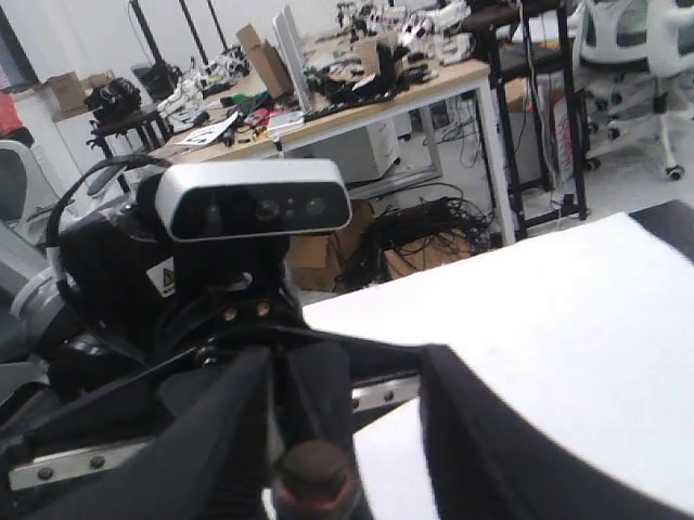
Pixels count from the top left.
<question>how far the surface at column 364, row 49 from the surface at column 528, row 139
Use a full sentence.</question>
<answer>The surface at column 528, row 139 lies at a distance from the surface at column 364, row 49 of about 0.91 metres.</answer>
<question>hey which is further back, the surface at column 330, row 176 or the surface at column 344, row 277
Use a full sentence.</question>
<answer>Of the surface at column 330, row 176 and the surface at column 344, row 277, the one sitting further away is the surface at column 344, row 277.</answer>
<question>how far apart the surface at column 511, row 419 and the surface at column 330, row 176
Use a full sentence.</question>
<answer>Measured in 3D, the distance from the surface at column 511, row 419 to the surface at column 330, row 176 is 0.14 metres.</answer>
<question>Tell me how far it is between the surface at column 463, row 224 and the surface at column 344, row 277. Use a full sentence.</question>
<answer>The surface at column 344, row 277 lies at a distance from the surface at column 463, row 224 of about 0.52 metres.</answer>
